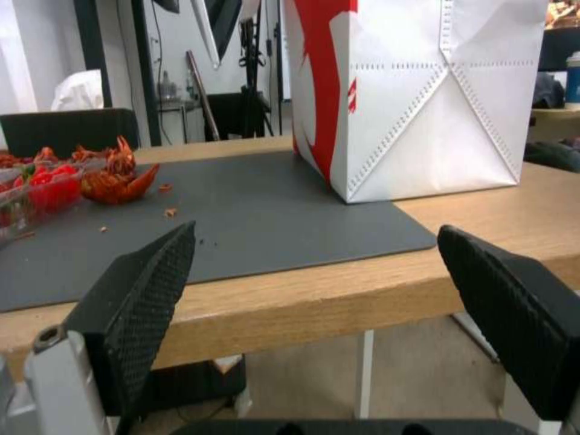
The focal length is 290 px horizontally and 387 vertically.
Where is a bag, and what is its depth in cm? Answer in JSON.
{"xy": [423, 91], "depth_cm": 27.4}
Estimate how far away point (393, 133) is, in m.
0.277
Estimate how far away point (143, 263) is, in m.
0.090
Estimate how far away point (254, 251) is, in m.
0.217
